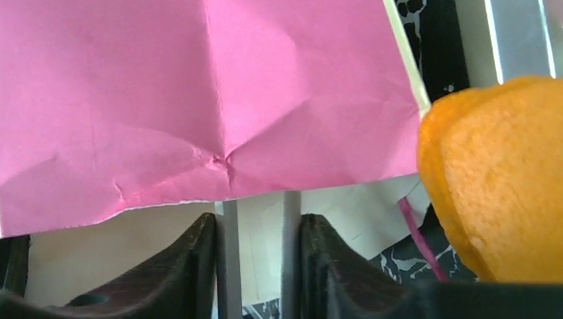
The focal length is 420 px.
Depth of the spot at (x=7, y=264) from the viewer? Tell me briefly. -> Approximately 20.1 cm.
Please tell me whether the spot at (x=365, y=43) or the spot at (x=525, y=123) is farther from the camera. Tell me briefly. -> The spot at (x=365, y=43) sits farther back.
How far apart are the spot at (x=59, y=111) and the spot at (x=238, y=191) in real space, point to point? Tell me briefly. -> The distance is about 5.1 cm.
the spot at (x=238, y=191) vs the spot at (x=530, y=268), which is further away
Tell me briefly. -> The spot at (x=238, y=191) is deeper.
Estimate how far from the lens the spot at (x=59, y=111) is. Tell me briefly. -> Around 10.8 cm.
